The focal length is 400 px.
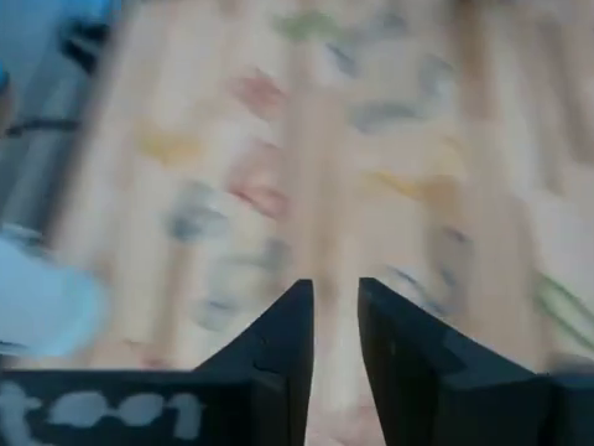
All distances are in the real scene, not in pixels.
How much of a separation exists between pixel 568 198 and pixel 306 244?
0.865ft

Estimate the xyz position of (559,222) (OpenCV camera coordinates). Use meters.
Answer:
(0.251, -0.001, 0.376)

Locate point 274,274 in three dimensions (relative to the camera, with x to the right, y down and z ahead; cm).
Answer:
(-2.5, 5.6, 43.5)

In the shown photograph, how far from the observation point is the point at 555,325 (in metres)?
0.342

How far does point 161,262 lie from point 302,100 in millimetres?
271

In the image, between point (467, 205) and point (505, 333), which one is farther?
point (467, 205)

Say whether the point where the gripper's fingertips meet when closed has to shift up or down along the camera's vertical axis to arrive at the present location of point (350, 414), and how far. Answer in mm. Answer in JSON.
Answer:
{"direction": "down", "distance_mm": 152}

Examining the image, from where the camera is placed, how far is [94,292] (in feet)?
1.570

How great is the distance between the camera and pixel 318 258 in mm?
428

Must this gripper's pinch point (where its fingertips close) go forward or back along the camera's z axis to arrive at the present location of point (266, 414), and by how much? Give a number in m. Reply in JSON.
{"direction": "back", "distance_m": 0.073}

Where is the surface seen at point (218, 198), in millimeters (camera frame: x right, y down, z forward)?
(-97, -30, 497)

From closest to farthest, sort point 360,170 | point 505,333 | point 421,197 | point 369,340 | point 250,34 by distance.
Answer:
1. point 369,340
2. point 505,333
3. point 421,197
4. point 360,170
5. point 250,34

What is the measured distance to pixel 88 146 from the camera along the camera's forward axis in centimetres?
60.4

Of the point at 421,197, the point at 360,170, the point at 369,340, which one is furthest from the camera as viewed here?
the point at 360,170

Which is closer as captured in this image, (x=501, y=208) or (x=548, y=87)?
(x=501, y=208)

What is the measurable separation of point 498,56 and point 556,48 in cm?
6.2

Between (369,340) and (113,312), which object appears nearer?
(369,340)

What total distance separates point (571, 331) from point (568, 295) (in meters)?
0.032

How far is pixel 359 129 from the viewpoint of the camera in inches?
19.02

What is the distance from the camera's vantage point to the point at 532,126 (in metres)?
0.424

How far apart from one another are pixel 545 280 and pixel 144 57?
2.127 feet

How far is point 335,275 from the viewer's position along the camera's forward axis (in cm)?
41.5

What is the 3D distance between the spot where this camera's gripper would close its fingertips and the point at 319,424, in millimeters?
299

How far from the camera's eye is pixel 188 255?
47.5 centimetres

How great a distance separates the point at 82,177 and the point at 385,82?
44.2 cm

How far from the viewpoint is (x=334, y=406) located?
36.3 centimetres

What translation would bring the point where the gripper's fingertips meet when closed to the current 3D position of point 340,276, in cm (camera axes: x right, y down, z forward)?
(3.4, 3.5, 30.4)
